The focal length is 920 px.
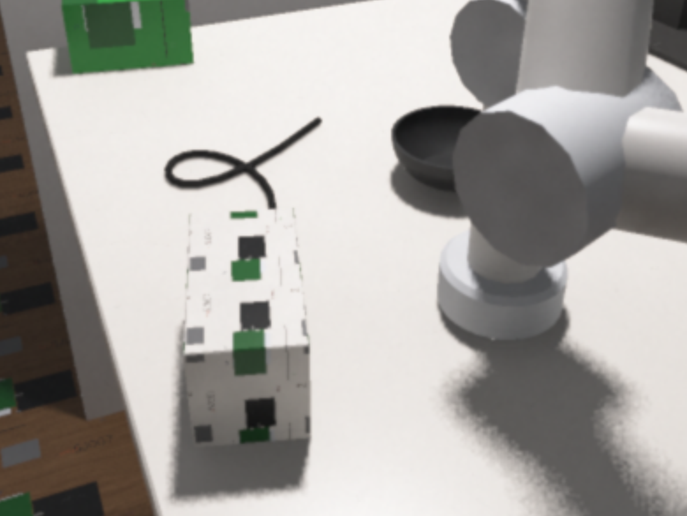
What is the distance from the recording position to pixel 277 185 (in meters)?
0.71

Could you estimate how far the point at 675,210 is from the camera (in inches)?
12.54

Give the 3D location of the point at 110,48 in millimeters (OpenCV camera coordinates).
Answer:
(-219, -197, 849)

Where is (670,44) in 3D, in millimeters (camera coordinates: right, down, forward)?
(328, -214, 900)

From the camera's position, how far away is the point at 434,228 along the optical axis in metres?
0.67

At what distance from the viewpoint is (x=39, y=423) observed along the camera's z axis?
1.58 metres

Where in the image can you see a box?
(127, 22)

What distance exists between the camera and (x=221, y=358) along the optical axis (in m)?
0.47

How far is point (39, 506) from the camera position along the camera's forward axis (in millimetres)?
1456

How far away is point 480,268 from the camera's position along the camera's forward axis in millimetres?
570

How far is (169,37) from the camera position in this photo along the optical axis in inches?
33.67
